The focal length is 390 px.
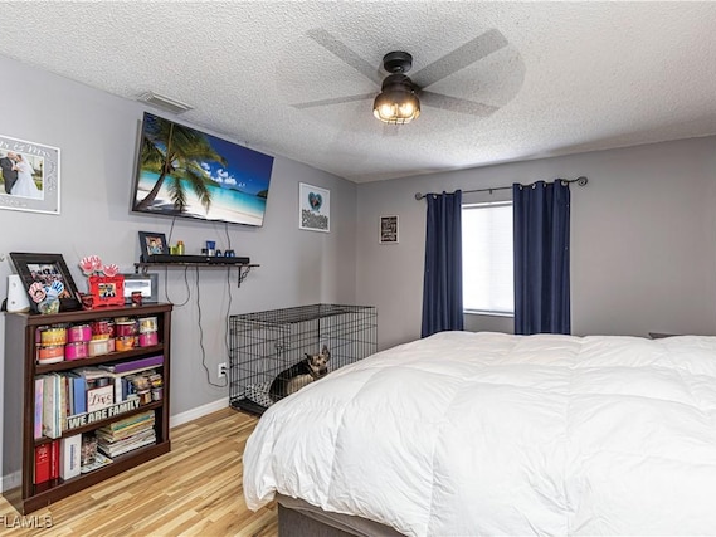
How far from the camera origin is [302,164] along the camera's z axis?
163 inches

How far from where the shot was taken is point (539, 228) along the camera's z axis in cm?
366

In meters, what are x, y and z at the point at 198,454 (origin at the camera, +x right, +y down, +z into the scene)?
(-1.03, 1.21, 2.55)

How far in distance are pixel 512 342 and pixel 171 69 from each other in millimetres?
2494

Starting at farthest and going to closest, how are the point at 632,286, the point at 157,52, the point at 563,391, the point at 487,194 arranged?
1. the point at 487,194
2. the point at 632,286
3. the point at 157,52
4. the point at 563,391

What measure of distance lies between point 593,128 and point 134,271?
11.7ft

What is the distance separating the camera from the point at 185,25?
1809mm

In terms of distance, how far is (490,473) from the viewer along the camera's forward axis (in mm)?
1109

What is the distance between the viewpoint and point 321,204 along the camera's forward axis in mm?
4388

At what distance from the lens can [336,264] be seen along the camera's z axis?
15.3ft

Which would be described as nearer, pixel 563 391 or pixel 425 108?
pixel 563 391

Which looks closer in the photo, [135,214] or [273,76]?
[273,76]

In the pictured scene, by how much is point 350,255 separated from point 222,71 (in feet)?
9.55

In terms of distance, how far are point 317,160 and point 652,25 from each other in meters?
2.88

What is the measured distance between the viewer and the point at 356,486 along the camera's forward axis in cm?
128

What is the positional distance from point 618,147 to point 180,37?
11.5ft

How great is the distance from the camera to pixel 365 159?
3.91 metres

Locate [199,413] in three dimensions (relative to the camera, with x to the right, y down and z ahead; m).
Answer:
(-1.27, 1.17, 3.17)

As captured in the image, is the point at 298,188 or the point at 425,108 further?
the point at 298,188

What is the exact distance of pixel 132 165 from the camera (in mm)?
2697

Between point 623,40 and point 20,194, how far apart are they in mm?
3212

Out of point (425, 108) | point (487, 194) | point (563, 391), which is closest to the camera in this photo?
point (563, 391)

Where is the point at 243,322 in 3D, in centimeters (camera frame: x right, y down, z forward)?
(-101, 48, 348)
